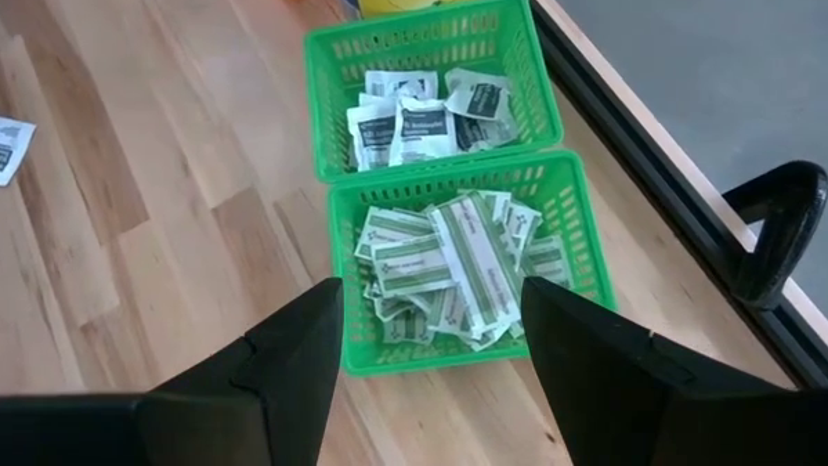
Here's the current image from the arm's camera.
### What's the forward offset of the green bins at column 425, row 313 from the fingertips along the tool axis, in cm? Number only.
15.4

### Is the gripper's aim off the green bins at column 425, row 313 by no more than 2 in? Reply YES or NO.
NO

